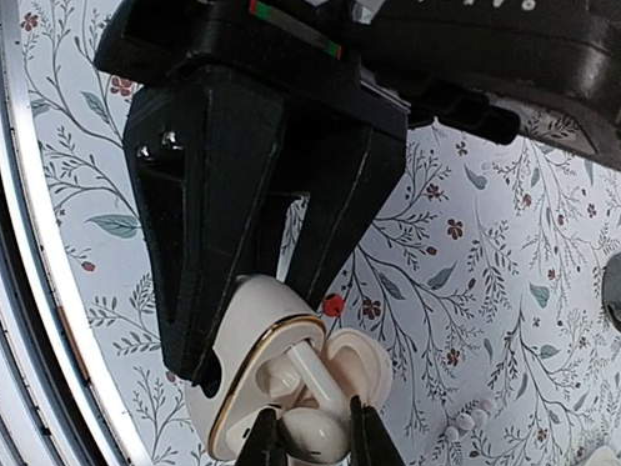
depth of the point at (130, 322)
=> 250 mm.
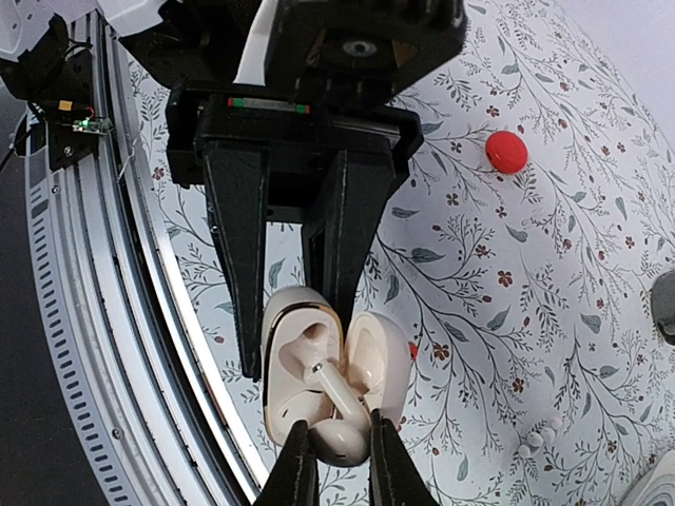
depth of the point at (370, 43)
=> 63 mm.
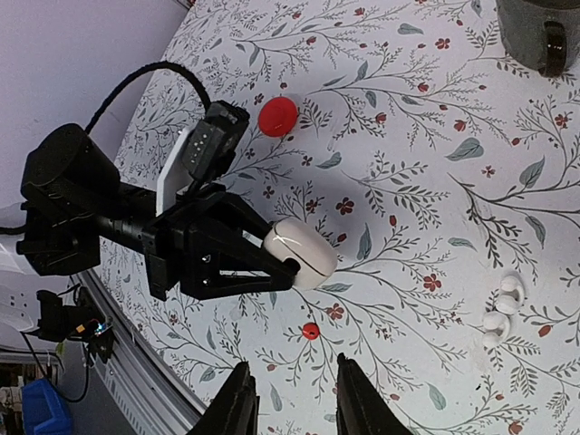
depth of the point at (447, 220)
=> 228 mm.
